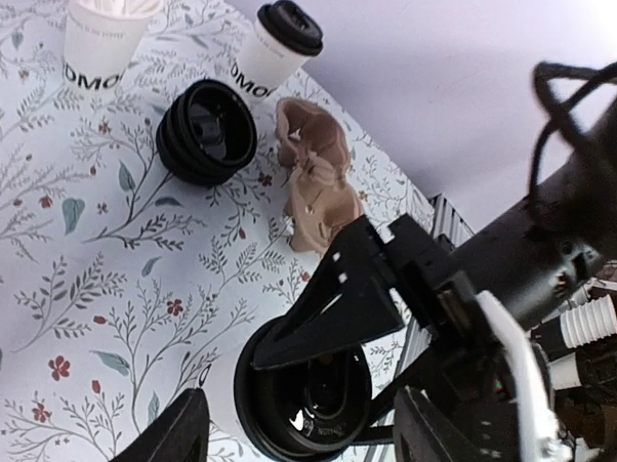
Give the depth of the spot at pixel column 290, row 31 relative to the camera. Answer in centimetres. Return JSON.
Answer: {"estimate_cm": 33.8}
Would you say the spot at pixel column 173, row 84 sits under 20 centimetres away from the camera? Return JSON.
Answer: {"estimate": false}
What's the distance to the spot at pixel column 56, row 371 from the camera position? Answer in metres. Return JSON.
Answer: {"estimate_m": 0.184}
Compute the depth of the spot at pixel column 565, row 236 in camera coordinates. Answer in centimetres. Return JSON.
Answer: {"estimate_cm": 12.6}
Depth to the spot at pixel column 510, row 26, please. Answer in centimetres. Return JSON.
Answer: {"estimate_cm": 42.6}
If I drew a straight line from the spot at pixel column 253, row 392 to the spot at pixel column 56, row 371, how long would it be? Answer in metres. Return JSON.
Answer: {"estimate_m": 0.150}
